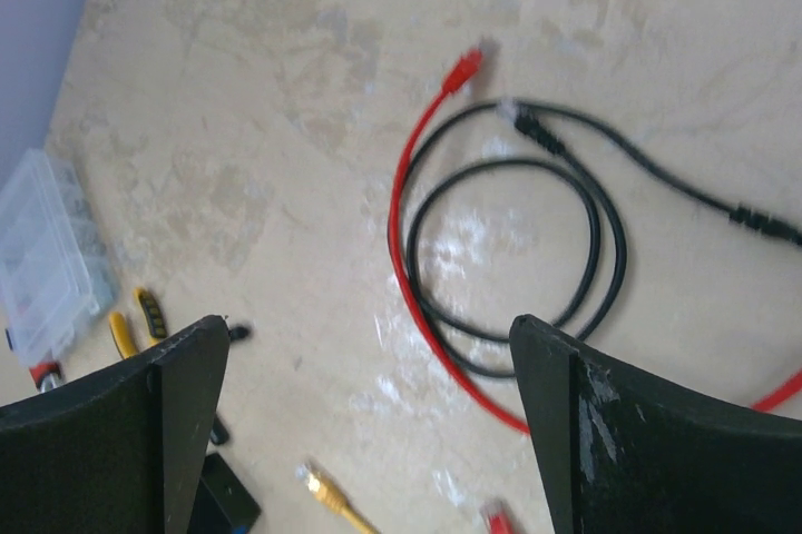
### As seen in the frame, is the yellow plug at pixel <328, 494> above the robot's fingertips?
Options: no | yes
no

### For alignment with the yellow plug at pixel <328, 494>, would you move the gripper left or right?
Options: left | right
left

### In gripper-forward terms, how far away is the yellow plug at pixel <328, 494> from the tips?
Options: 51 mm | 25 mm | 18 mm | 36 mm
36 mm

